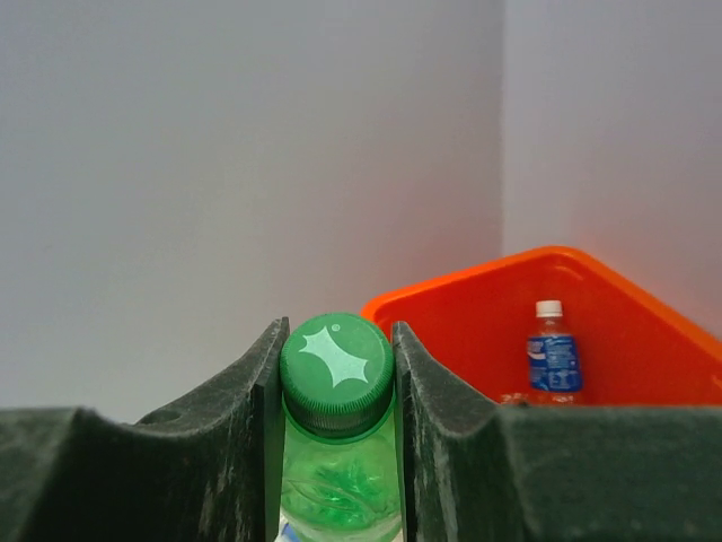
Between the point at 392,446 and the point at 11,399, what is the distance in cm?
71.9

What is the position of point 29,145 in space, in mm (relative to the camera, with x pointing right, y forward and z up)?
(-364, 475, 140)

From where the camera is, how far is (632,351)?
19.38 inches

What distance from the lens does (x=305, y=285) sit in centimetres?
67.8

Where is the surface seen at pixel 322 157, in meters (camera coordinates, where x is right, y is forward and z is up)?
(-0.057, 0.590, 0.156)

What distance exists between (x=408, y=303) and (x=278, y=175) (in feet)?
0.782

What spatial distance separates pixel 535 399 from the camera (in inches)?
24.97

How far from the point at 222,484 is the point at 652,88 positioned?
0.506 metres

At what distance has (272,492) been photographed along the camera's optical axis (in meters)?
0.103

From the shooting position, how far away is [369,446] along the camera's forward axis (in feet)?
0.420

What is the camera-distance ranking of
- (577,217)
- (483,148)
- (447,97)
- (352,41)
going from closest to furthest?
(352,41)
(577,217)
(447,97)
(483,148)

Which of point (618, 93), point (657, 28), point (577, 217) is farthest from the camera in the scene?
point (577, 217)

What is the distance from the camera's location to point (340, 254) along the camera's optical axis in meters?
0.670

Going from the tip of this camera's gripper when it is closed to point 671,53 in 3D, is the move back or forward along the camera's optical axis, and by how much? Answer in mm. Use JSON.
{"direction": "forward", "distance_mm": 245}

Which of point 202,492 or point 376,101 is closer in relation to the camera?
point 202,492

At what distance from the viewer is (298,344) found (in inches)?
4.70

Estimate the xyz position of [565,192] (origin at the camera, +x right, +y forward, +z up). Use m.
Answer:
(0.260, 0.568, 0.105)

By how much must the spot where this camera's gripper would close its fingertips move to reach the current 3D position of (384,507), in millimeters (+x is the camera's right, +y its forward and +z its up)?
(12, -14, -52)

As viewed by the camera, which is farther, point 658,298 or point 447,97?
point 447,97

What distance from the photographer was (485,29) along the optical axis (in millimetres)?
570

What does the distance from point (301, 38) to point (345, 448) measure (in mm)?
499

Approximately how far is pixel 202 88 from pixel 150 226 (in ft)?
0.607

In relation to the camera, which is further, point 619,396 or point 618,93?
point 619,396

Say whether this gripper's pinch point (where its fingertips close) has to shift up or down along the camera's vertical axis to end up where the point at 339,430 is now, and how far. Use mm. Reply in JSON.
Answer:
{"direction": "down", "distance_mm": 21}

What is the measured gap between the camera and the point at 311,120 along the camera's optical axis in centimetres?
56.1

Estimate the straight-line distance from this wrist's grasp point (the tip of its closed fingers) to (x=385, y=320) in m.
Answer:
0.401

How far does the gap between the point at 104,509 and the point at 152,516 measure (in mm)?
10
